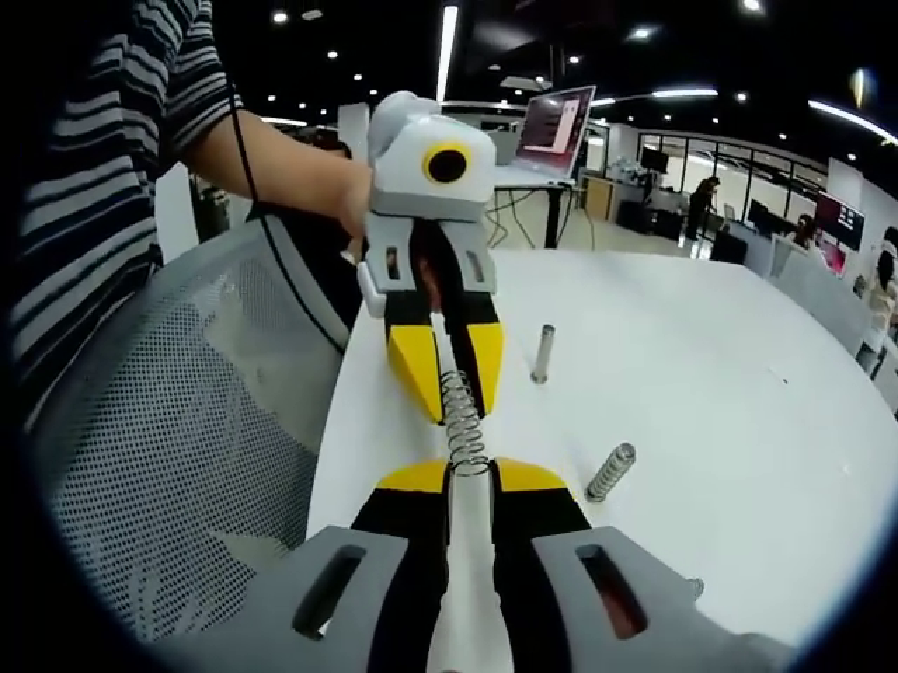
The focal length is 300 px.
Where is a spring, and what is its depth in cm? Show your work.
Location: (469, 461)
Opposite edges: (446, 426), (479, 419)
Size in the image = sqrt((479 - 446)^2 + (426 - 419)^2) = 34 px
Real size: about 1.5 cm
Depth = focal length * real size / size in the image = 300 * 1.5 / 34 = 13.2 cm
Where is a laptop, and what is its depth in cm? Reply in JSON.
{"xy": [553, 129], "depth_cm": 59.5}
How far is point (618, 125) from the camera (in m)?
4.222
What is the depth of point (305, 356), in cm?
27.2
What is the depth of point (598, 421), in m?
0.231
